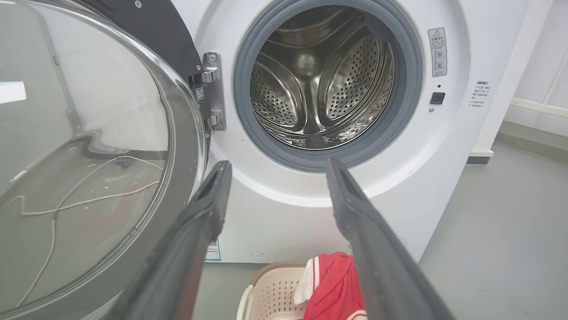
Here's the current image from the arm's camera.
Estimate the distance between the camera and the surface at <458, 293>. Give it in centimeters. Format: JSON
Answer:
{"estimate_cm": 62.5}
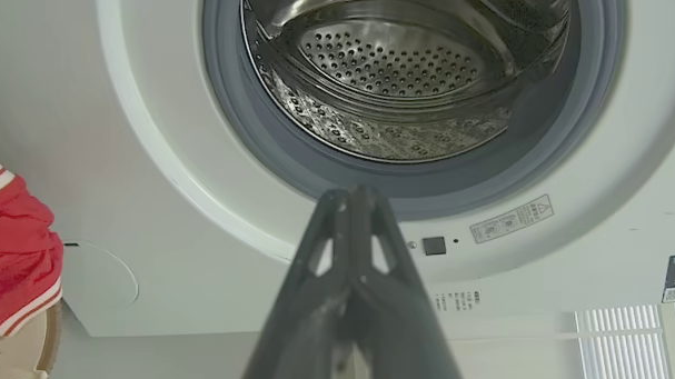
Estimate the distance between the camera and the surface at <130, 248>. Give it in centimeters. Format: JSON
Answer:
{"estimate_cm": 61.1}
